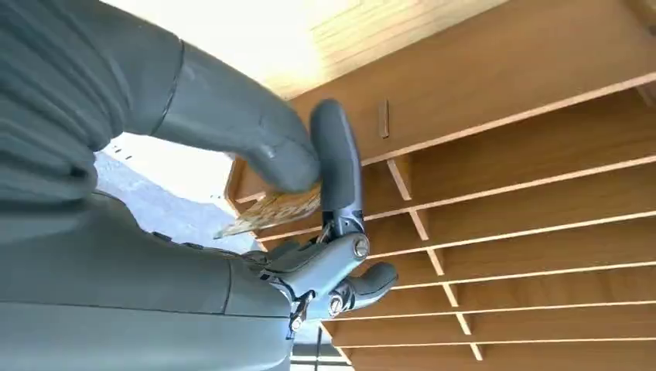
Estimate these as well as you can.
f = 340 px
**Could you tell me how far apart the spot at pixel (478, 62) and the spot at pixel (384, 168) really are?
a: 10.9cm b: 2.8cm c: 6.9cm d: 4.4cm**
c

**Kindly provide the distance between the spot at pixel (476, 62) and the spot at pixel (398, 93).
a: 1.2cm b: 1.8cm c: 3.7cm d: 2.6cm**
c

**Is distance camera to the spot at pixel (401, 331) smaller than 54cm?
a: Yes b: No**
a

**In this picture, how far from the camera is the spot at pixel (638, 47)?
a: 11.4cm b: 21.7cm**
a

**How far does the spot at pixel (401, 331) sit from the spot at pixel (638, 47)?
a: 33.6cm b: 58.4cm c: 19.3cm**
c

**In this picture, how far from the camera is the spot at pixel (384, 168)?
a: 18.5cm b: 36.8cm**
a

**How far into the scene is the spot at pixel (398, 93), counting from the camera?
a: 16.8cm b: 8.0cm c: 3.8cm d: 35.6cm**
a

